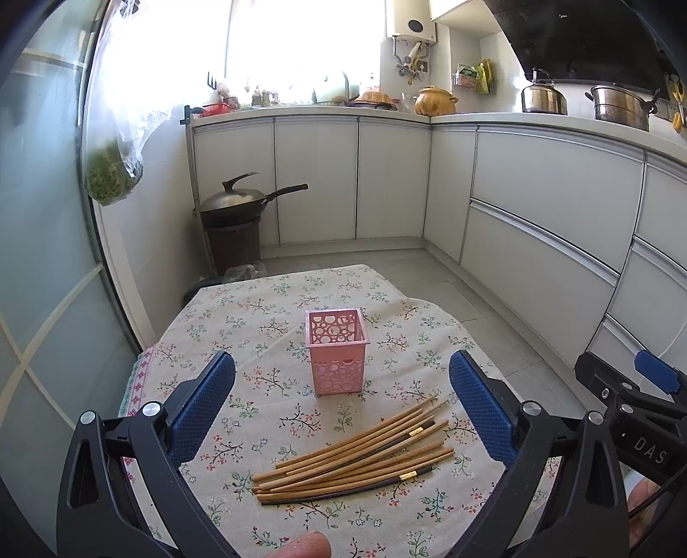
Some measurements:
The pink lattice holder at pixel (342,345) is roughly 67 mm across.
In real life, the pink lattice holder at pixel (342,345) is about 120 mm long.
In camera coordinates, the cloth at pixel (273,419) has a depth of 312 mm.
